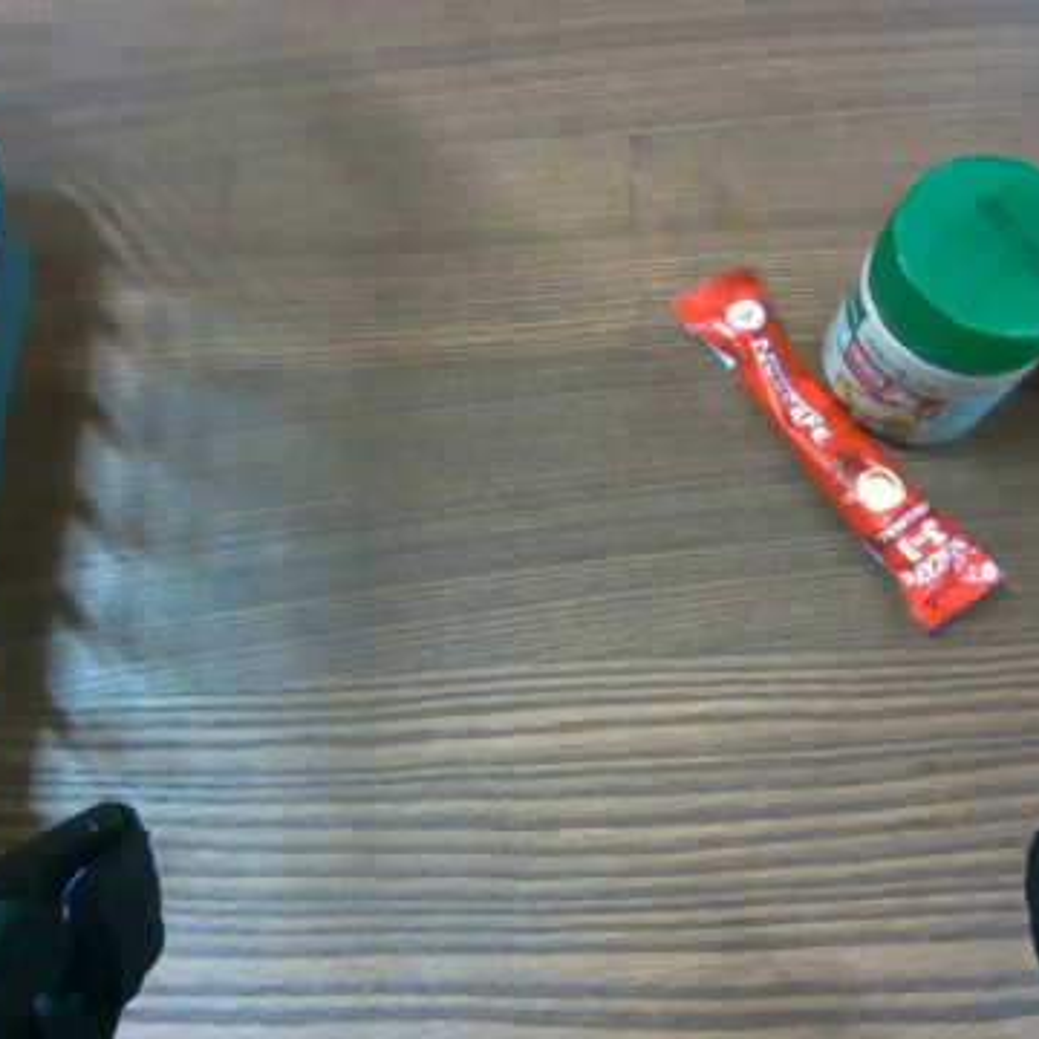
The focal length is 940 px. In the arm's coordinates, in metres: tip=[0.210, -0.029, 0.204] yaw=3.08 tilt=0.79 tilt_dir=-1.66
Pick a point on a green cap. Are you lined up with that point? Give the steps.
Green cap: pixel (988, 261)
Spot straight below the gripper: (581, 848)
Error right in the image ≈ 0.119 m
Error up in the image ≈ 0.168 m
Image right, in the arm's axes = (cos(yaw), sin(yaw)) = (cos(3.08), sin(3.08)) = (-0.998, 0.062)
Image up, in the arm's axes = (-sin(yaw), cos(yaw)) = (-0.062, -0.998)
Move = error right · image right + error up · image up = 0.119 · (-0.998, 0.062) + 0.168 · (-0.062, -0.998) = (-0.129, -0.160) m
Goal = tip + move = (0.210, -0.029) + (-0.129, -0.160) = (0.081, -0.189) m
Distance to move = √((-0.129)² + (-0.160)²) = 0.206 m
Lined up (within 0.02 m)? 0.206 ≥ 0.02, so no
